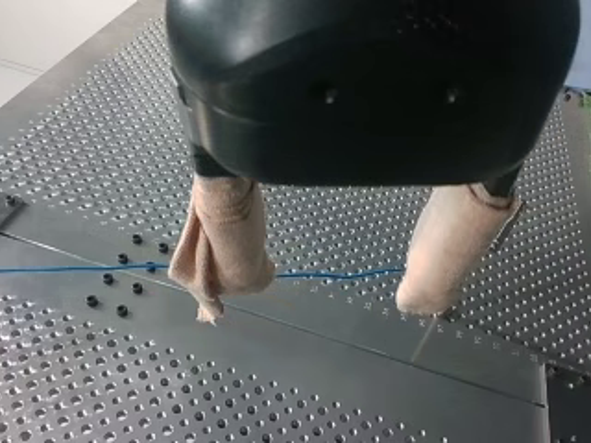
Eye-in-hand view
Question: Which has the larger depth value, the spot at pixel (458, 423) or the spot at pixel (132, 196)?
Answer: The spot at pixel (132, 196)

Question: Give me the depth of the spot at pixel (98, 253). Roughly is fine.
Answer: Approx. 584 mm

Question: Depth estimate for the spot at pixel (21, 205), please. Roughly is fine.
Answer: Approx. 613 mm

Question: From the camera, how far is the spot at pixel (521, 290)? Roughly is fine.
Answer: Approx. 644 mm

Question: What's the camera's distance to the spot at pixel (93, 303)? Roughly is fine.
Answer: Approx. 536 mm

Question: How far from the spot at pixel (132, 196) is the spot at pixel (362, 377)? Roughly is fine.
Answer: Approx. 333 mm

